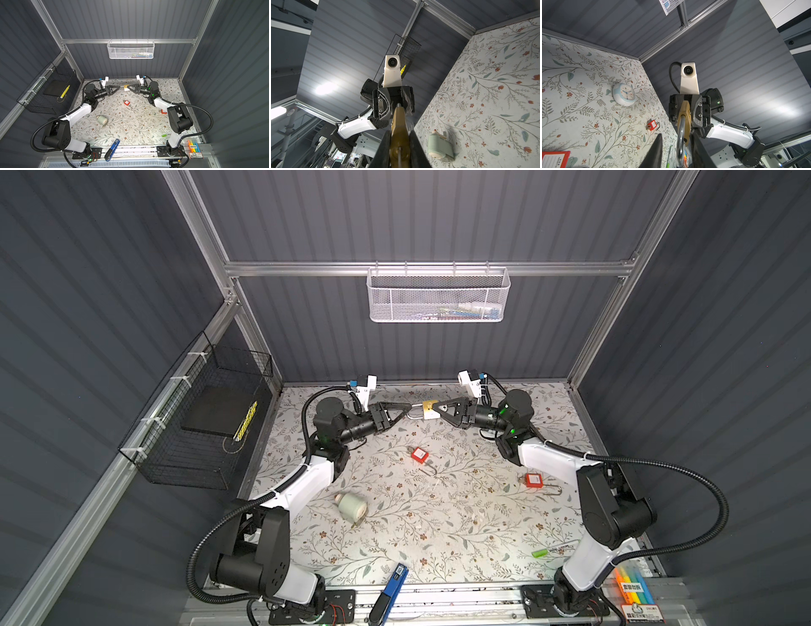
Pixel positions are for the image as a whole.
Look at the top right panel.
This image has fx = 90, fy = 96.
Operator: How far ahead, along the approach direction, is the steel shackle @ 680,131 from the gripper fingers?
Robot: Still 0.8cm.
